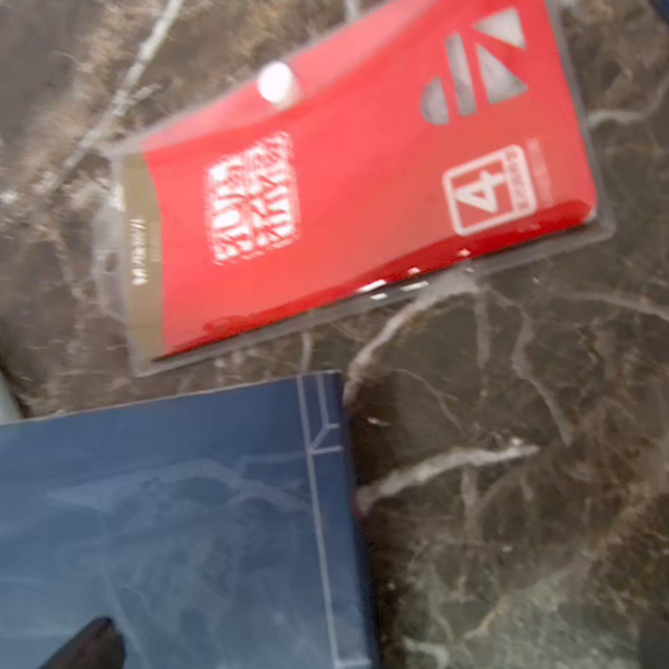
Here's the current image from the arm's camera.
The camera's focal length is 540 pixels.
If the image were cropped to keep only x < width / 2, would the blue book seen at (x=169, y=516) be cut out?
no
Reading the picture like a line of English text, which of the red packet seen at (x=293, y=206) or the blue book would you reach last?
the red packet
